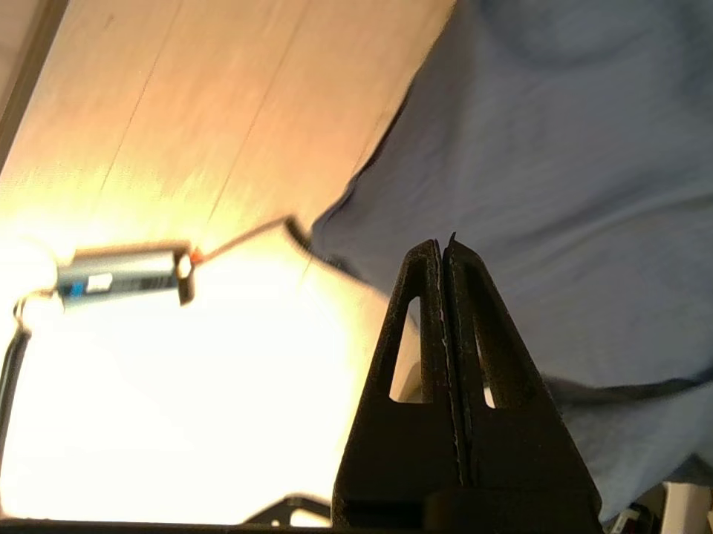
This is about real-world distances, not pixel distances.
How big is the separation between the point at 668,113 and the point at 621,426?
0.232 metres

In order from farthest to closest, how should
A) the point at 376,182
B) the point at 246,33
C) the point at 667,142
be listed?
the point at 246,33, the point at 376,182, the point at 667,142

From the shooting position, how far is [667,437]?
33.3 cm

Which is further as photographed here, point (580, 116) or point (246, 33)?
point (246, 33)

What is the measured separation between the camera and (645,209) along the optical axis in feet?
0.936

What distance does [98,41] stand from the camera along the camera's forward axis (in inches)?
39.26

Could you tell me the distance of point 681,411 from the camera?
0.328 metres

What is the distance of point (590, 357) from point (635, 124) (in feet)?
0.557

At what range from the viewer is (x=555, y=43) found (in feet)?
0.939

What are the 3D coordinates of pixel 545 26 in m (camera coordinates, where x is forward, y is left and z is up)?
(0.286, -0.117, 0.149)

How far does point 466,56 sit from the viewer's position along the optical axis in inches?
12.22

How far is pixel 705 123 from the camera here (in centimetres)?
27.5

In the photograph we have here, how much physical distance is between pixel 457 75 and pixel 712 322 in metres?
0.243

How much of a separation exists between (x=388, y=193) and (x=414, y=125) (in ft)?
0.173

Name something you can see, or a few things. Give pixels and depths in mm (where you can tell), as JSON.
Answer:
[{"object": "blue-grey sheet", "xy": [628, 223], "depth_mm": 296}, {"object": "cable", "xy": [122, 272]}]

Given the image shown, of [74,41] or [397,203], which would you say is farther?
[74,41]

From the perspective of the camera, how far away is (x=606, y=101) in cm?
28.7

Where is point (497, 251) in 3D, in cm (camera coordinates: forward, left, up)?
(32.5, -9.9, 1.0)
